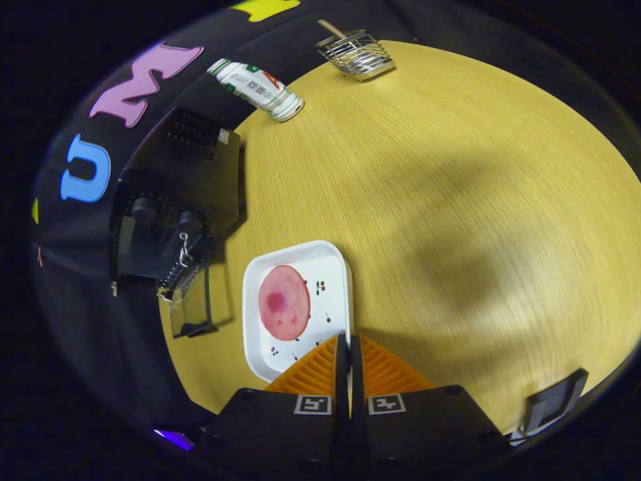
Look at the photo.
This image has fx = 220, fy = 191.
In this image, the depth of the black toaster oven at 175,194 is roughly 21.4 centimetres.
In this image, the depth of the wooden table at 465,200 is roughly 13.2 centimetres.
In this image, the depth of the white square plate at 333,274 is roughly 18.3 centimetres.
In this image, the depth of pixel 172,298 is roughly 46.3 centimetres.
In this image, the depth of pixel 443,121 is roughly 15.5 centimetres.
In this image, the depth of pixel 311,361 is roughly 10.6 centimetres.
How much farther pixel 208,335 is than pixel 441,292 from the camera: 20.7 centimetres.
